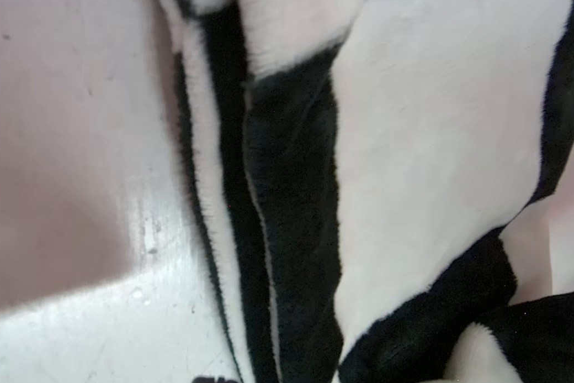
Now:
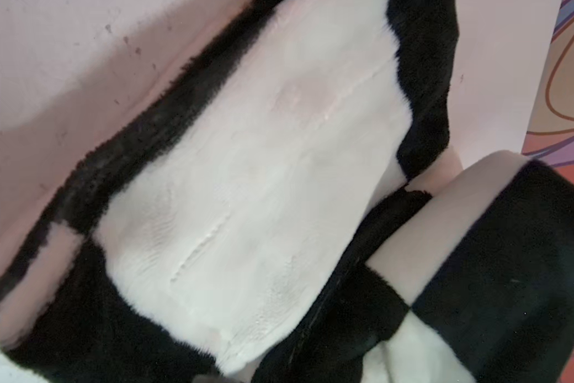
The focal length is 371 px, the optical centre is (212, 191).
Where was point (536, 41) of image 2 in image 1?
out of view
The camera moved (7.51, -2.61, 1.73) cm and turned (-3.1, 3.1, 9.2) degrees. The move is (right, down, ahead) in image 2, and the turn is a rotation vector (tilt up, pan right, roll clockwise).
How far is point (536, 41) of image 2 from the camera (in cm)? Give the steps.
Same point in image 1: out of view, so can't triangulate
Estimated depth ≈ 35.6 cm
